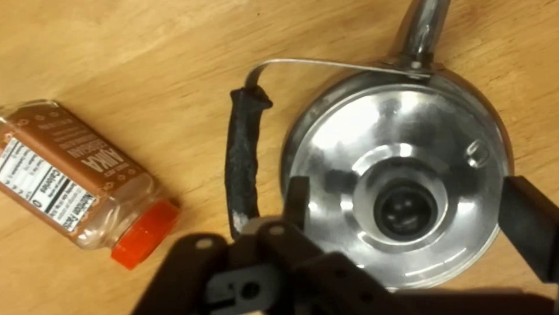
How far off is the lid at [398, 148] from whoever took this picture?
15.9 cm, roughly.

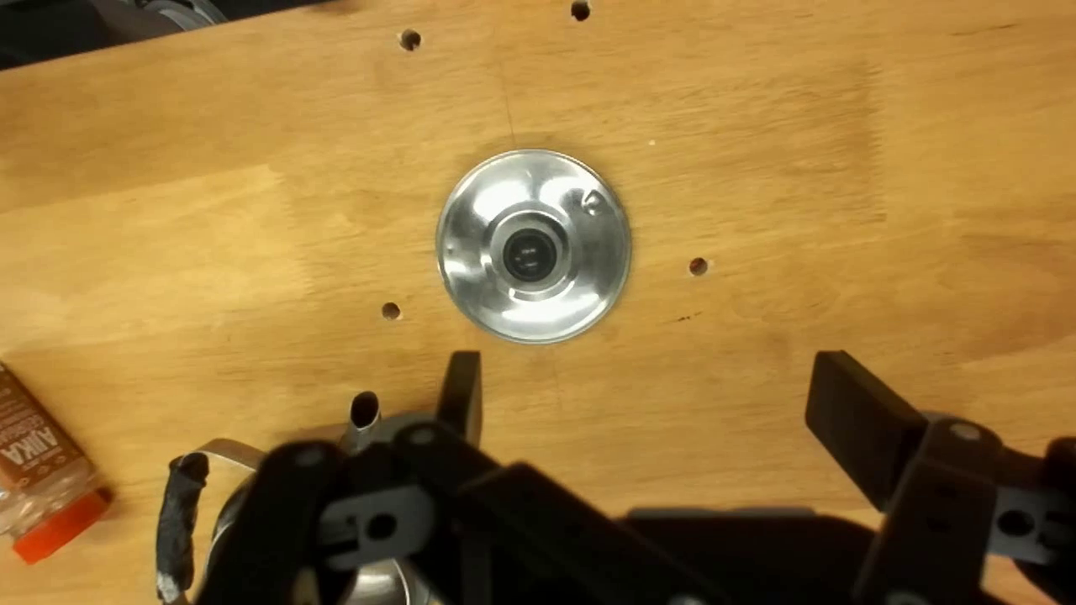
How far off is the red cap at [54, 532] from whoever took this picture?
32.4 cm, roughly.

